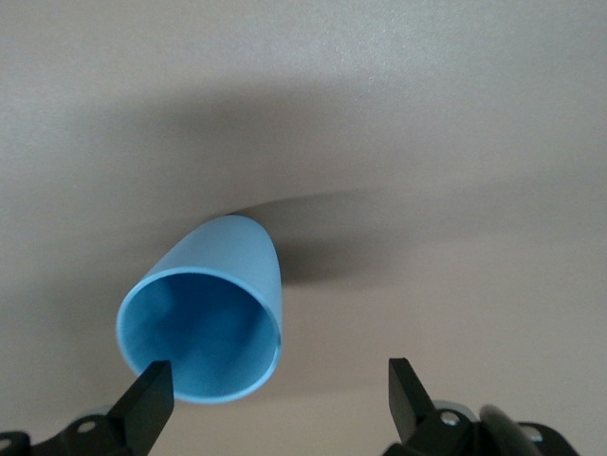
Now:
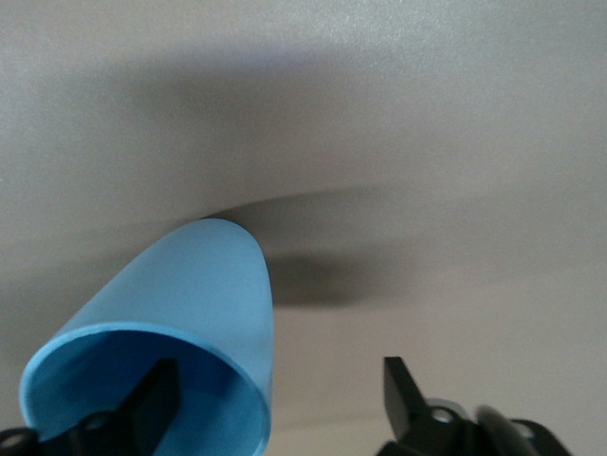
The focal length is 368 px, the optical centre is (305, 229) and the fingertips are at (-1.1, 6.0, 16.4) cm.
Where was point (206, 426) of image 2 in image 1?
[232, 359]
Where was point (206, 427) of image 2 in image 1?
[233, 360]
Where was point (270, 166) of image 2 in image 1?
[279, 174]
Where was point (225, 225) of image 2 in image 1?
[242, 220]
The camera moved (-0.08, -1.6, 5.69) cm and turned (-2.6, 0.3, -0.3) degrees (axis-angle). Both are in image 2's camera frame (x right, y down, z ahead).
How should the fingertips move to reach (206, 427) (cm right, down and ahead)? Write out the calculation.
Same point in image 1: (233, 360)
Lens distortion: small
With the camera's turn undone = (233, 360) rotated by (2.6, -0.3, 0.3) degrees = (231, 341)
Disparity in y = 341 − 427 = -86 px
Pixels from centre = 341 − 229 = 112 px
Depth = (focal length × move down − pixels from centre × move ahead) ÷ disparity = (368 × (-1.6) − 112 × 5.69) ÷ (-86) = (-588.8 − 637.28) ÷ (-86) = -1226.08 ÷ (-86) = 14.3 cm
Right of the camera = (x − centre x) × depth ÷ focal length = (206 − 305) × 14.3 ÷ 368 = -3.8 cm
Down from the camera = (y − centre y) × depth ÷ focal length = (427 − 229) × 14.3 ÷ 368 = 7.7 cm
From the fingertips = (right, down, depth) − fingertips = (-3.8, 7.7, 14.3) − (-1.1, 6.0, 16.4) = (-2.7, 1.7, -2.1) cm
Between the fingers? maybe
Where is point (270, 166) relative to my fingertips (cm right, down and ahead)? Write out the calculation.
Same point in image 1: (279, 174)
Lens distortion: small
With the camera's turn undone = (279, 174) rotated by (2.6, -0.3, 0.3) degrees = (277, 157)
Disparity in y = 157 − 166 = -9 px, too small to triangulate
Depth ≈ 18.8 cm
Right of the camera = (x − centre x) × depth ÷ focal length = (270 − 305) × 18.8 ÷ 368 = -1.8 cm
Down from the camera = (y − centre y) × depth ÷ focal length = (166 − 229) × 18.8 ÷ 368 = -3.2 cm
From the fingertips = (right, down, depth) − fingertips = (-1.8, -3.2, 18.8) − (-1.1, 6.0, 16.4) = (-0.7, -9.2, 2.4) cm
Between the fingers? no
